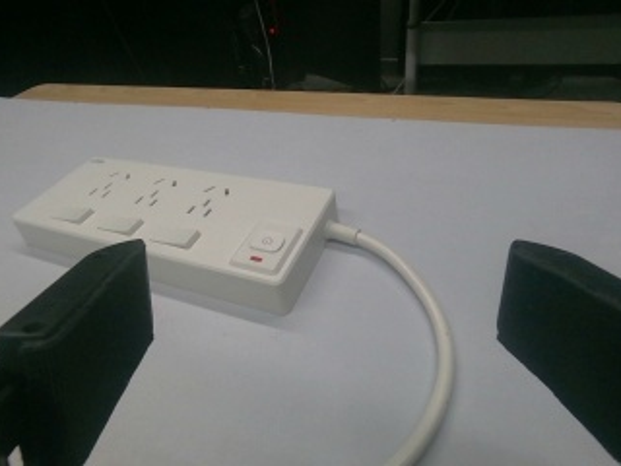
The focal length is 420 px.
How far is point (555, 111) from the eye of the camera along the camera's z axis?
16.06 inches

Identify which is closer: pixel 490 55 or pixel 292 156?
pixel 292 156

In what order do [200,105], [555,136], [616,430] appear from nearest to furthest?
1. [616,430]
2. [555,136]
3. [200,105]

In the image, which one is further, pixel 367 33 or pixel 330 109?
pixel 367 33

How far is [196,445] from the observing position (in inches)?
6.95

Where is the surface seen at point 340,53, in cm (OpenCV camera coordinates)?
(13.8, -84.0, 198.4)

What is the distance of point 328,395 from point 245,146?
25.4 cm

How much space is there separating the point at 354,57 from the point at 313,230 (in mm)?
1895

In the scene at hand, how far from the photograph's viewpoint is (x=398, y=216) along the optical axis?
0.938 feet

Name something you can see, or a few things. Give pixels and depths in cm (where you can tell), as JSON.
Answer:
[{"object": "power strip", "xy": [177, 228], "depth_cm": 25.4}, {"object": "cable", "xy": [435, 321]}]

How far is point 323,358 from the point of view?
20.6 cm

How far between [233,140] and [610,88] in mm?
2070

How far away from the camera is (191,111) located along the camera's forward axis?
1.511ft

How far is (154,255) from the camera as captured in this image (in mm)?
241

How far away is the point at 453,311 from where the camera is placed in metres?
0.22

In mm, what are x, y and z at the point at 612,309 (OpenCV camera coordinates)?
(50, 13, 73)

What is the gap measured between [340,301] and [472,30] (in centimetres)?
162.2

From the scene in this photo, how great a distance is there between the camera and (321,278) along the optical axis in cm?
24.8
